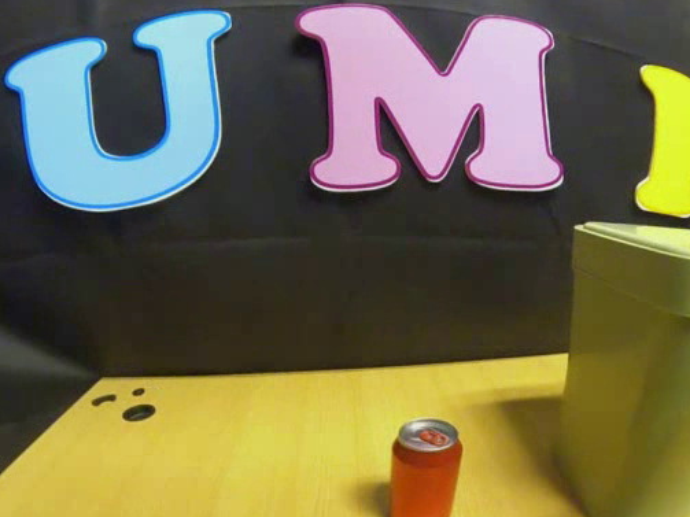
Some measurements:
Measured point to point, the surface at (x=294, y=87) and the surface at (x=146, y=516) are 60.0 cm apart.
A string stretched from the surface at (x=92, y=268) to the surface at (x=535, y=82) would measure 70.7 cm.
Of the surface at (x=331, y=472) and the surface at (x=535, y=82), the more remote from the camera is the surface at (x=535, y=82).
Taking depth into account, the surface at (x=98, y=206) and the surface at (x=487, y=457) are 62.5 cm apart.
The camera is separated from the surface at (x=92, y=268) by 59.5 cm.
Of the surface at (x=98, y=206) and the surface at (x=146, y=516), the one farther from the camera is the surface at (x=98, y=206).
